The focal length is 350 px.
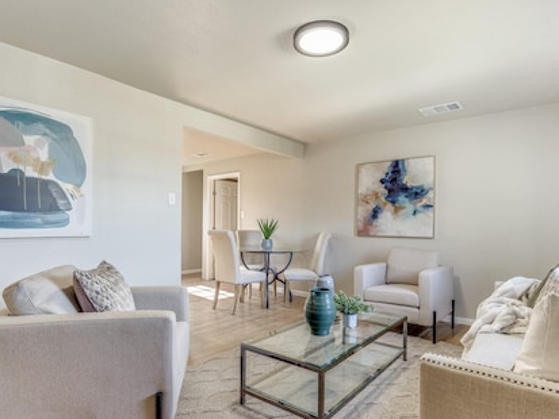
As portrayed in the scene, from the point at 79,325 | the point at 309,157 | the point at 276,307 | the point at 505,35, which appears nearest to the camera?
the point at 79,325

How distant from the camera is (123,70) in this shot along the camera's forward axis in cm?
274

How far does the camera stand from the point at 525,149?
353cm

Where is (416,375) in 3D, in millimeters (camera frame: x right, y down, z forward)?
(942, 1152, 2350)

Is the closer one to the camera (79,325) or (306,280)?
(79,325)

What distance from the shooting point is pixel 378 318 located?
261cm

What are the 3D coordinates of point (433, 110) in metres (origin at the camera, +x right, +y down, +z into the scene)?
(1.57, -1.00, 3.60)

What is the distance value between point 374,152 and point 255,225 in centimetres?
226

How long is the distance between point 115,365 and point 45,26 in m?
2.05

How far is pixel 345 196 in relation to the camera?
4712mm

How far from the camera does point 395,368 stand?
2.45 m

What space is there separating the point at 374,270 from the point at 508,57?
215 cm

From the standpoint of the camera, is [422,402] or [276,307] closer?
[422,402]

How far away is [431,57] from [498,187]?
1869 mm

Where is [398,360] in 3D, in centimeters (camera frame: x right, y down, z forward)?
(90, 116, 259)

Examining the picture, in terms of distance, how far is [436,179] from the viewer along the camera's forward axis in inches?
157

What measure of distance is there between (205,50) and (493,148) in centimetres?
307

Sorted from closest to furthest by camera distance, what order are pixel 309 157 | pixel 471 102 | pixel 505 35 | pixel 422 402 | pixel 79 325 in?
pixel 422 402 → pixel 79 325 → pixel 505 35 → pixel 471 102 → pixel 309 157

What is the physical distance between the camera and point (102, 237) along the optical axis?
110 inches

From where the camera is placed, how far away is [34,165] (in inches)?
95.1

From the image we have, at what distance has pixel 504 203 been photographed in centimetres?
361

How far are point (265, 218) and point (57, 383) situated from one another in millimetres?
4286

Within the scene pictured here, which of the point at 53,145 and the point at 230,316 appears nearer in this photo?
the point at 53,145
